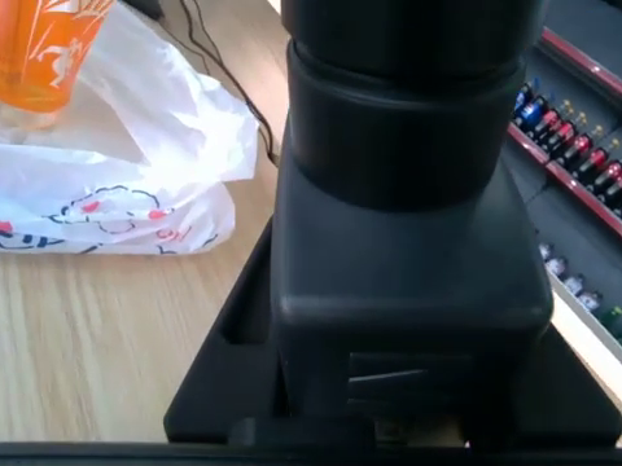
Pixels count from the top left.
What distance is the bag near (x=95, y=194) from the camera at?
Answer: approximately 10.3 inches
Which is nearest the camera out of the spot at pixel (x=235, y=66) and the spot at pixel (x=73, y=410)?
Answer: the spot at pixel (x=73, y=410)
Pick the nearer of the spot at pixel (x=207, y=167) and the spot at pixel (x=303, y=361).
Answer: the spot at pixel (x=303, y=361)
